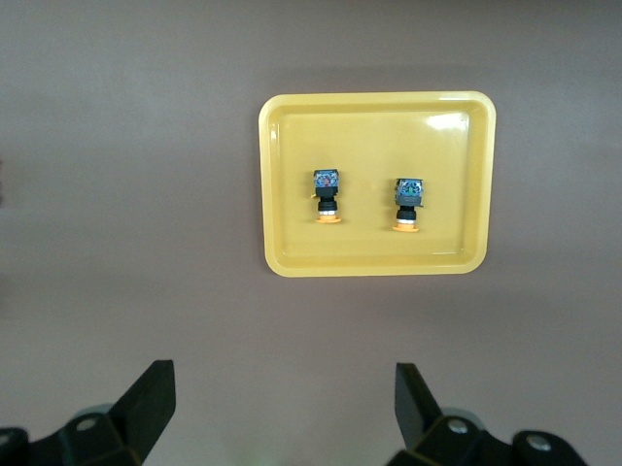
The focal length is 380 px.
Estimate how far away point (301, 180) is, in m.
0.570
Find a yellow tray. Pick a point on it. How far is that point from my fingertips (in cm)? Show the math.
Where the fingertips would meet: at (288, 371), depth ≈ 16.4 cm
Yellow tray: at (379, 138), depth ≈ 55.7 cm
Forward = object depth - fingertip depth = 55.7 - 16.4 = 39.3 cm
Right of the fingertips ≈ 10.9 cm
Down from the fingertips ≈ -20.2 cm
Distance = sqrt(forward^2 + right^2 + down^2) = sqrt(39.3^2 + 10.9^2 + (-20.2)^2) = 45.5 cm
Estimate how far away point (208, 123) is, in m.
0.552
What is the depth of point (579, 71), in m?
0.536
